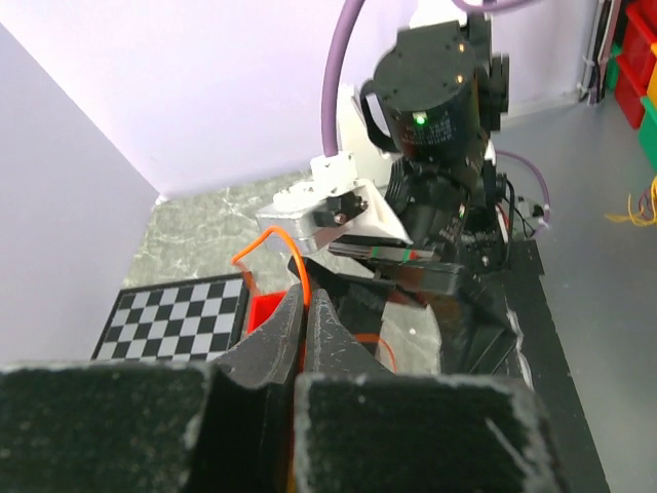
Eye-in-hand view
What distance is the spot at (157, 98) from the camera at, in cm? 83.6
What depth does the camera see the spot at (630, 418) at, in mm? 452
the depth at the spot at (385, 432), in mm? 31
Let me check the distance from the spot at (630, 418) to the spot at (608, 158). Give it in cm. 42.2
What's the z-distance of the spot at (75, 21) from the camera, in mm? 718
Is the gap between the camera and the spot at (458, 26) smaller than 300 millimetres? yep
